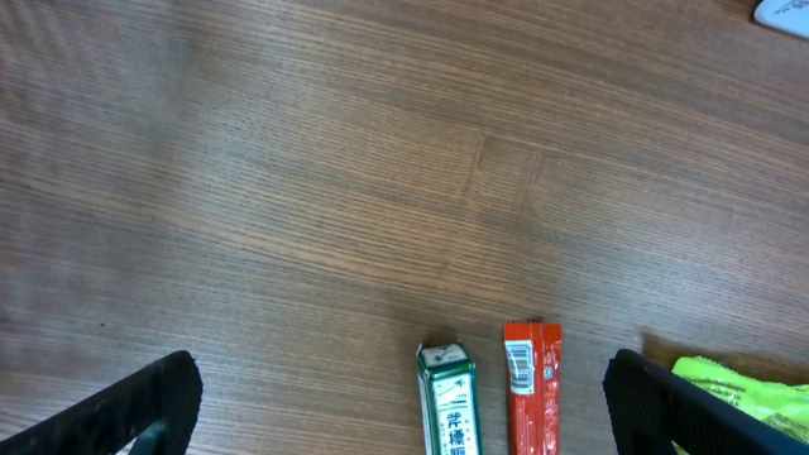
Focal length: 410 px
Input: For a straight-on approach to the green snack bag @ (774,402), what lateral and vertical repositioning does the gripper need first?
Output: Approximately 23.8 cm right and 14.4 cm down.
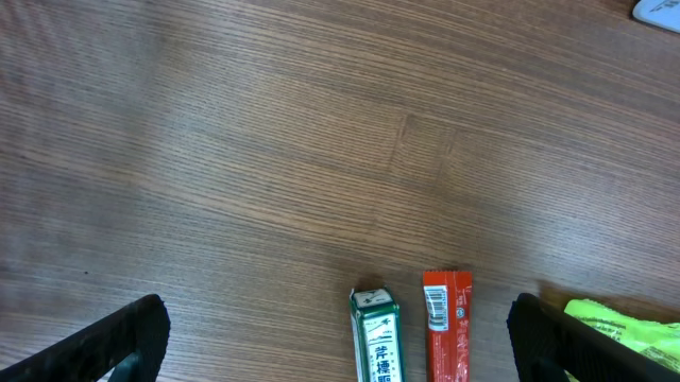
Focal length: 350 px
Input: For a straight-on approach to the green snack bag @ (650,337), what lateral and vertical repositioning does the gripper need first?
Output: Approximately 23.9 cm right and 14.4 cm down.
